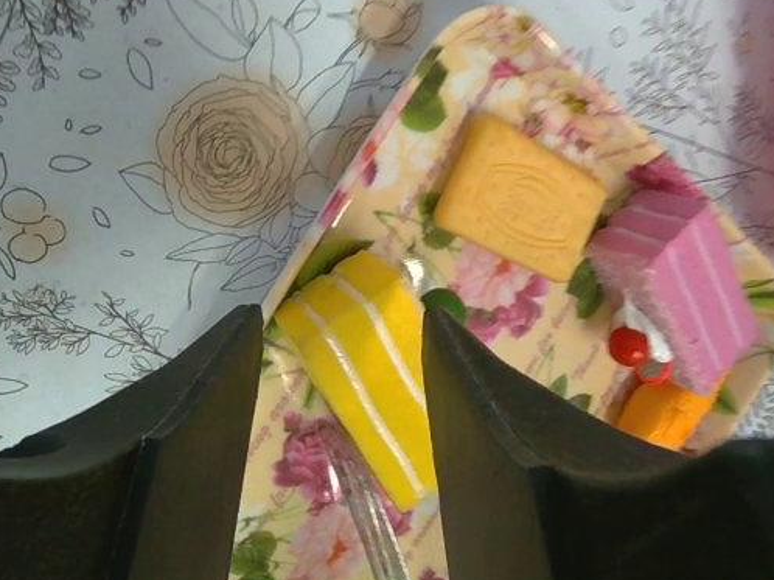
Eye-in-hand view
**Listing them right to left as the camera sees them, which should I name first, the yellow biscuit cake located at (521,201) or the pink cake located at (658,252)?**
the pink cake

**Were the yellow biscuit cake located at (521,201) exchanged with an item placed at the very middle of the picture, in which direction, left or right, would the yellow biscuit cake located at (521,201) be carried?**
left

